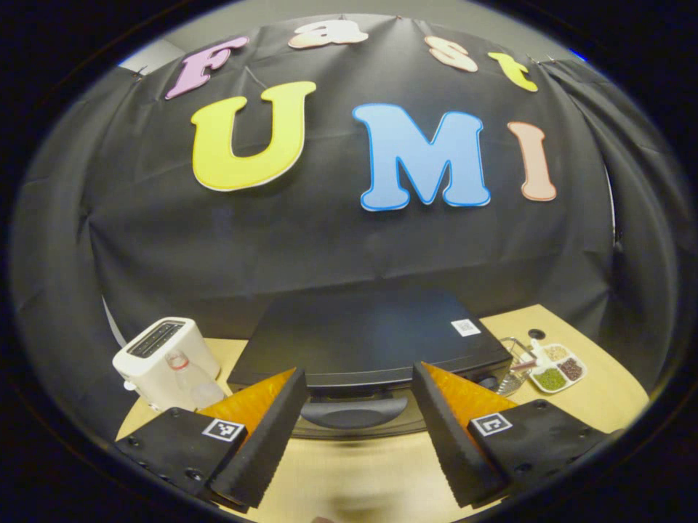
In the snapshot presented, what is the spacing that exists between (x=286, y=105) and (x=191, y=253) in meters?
0.482

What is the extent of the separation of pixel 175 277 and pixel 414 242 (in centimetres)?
65.0

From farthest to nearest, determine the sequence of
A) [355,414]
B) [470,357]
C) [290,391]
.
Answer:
[470,357] > [355,414] > [290,391]

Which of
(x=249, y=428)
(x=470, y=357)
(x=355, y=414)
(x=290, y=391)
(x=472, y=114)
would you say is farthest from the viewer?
(x=472, y=114)

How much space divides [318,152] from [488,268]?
0.564m

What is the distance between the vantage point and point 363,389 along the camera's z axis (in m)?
0.208

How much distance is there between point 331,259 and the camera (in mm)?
542

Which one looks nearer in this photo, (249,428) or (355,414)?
(249,428)

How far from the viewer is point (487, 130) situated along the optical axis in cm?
47.2

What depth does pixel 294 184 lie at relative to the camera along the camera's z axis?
487 millimetres

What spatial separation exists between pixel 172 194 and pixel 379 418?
2.238 feet

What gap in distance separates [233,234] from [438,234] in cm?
49.9

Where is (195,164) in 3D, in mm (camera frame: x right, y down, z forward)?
(-387, -280, 444)

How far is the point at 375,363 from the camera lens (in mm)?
240

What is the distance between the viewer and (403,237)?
53.9 centimetres

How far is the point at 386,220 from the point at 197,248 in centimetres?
47.8

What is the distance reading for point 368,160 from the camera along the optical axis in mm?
487

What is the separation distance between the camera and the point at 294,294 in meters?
0.556

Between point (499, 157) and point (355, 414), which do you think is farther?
point (499, 157)

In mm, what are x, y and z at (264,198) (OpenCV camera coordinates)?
(-192, -163, 488)

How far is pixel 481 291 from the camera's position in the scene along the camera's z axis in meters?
0.598

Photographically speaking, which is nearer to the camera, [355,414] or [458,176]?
[355,414]

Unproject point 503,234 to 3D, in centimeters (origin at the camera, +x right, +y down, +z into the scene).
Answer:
(43.5, -9.1, 54.9)
